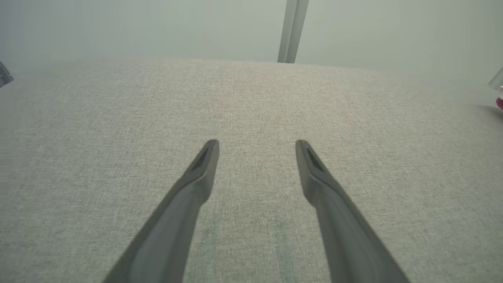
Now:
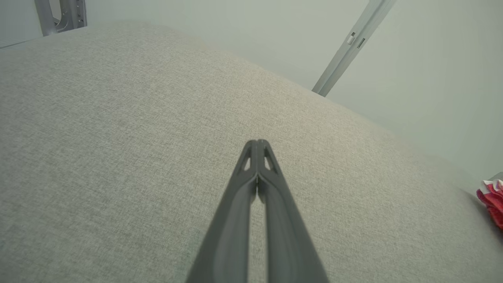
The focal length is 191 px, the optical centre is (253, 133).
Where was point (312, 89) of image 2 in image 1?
[278, 58]
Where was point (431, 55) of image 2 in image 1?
out of view
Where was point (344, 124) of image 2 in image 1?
[315, 87]
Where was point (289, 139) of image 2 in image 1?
[243, 142]
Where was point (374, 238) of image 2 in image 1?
[396, 239]
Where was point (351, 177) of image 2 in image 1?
[340, 158]
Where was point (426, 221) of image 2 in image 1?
[457, 173]
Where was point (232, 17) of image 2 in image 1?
[158, 17]
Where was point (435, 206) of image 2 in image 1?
[459, 145]
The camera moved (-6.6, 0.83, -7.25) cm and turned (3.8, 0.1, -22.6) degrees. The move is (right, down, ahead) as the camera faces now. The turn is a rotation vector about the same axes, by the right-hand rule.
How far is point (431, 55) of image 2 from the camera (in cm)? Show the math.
Match in image 1: out of view, so can't triangulate
Estimated depth ≈ 63.6 cm
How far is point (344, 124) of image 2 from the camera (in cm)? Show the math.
Match in image 1: (315, 87)
Lens distortion: small
With the camera's turn undone = (315, 87) rotated by (-3.8, -0.1, 22.6) degrees = (324, 127)
Shift in x = 324 − 344 = -20 px
Pixels from centre = 324 − 253 = 71 px
Depth = (focal length × move right − pixels from centre × move ahead) / shift = (191 × (-6.6) − 71 × (-7.25)) / (-20) = (-1260.6 − (-514.75)) / (-20) = -745.85 / (-20) = 37.3 cm
